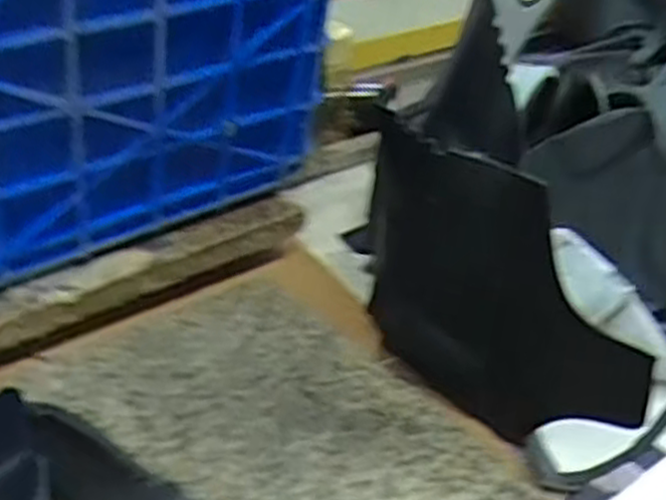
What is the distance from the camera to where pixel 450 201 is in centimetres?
50.3

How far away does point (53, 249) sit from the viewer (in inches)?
23.11

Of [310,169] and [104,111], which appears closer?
[104,111]

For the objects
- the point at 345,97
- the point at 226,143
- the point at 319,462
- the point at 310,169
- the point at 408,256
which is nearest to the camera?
the point at 319,462

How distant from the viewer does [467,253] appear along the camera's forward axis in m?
0.502

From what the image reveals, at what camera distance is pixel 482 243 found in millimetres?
495

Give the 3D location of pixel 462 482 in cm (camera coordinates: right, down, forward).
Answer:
(7.7, 13.9, 47.4)

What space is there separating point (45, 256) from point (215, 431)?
197 mm

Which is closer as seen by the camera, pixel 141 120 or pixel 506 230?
pixel 506 230

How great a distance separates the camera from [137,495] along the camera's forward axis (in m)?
0.408

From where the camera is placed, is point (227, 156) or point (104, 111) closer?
point (104, 111)

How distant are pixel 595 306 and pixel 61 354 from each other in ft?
1.233

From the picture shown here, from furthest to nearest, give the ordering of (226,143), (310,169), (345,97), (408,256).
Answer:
1. (345,97)
2. (310,169)
3. (226,143)
4. (408,256)

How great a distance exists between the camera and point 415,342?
55.3 cm

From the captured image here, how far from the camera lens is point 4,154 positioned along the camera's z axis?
508 millimetres

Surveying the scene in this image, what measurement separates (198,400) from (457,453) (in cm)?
17.2

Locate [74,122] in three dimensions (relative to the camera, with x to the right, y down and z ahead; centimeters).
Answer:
(-17.2, -8.5, 52.5)

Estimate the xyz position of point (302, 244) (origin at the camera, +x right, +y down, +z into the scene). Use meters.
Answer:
(-0.028, -0.005, 0.719)

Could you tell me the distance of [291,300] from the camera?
2.055ft

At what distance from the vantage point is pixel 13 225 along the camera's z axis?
550 millimetres

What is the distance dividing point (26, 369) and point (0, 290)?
0.220 ft

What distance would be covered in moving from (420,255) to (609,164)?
0.200 meters

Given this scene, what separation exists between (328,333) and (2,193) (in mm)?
247
